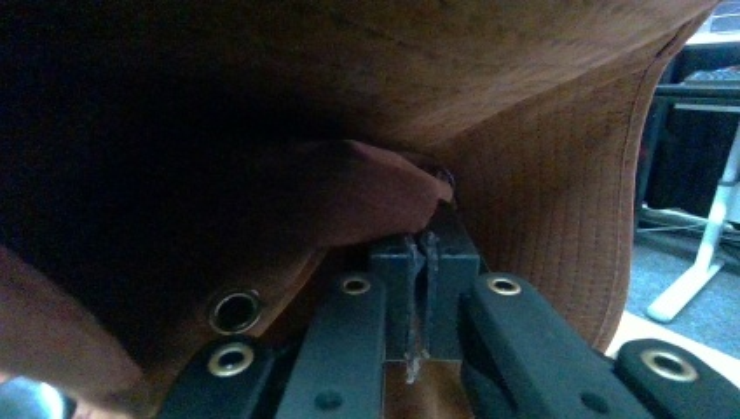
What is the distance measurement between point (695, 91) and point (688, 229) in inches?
44.95

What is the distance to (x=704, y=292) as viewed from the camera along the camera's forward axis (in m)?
1.405

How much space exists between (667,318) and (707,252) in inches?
14.39

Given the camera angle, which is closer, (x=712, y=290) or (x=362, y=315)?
(x=362, y=315)

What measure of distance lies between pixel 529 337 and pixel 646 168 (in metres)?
1.713

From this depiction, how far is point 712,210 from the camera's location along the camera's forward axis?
1.356 m

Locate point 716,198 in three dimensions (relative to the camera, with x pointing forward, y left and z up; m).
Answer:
(1.333, -1.229, 0.039)

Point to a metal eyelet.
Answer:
(234, 311)

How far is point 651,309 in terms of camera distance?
1.310 meters

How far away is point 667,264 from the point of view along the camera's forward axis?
1.551m

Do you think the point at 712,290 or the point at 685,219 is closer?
the point at 712,290

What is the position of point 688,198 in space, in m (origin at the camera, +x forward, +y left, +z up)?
(1.733, -1.469, 0.050)

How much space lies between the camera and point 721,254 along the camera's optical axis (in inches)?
59.73

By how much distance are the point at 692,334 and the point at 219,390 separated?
5.443ft

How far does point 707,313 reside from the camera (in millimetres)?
1315

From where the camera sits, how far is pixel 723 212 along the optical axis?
134.6cm

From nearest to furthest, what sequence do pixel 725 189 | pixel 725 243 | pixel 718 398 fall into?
1. pixel 718 398
2. pixel 725 189
3. pixel 725 243

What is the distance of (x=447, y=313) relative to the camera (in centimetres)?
8.2
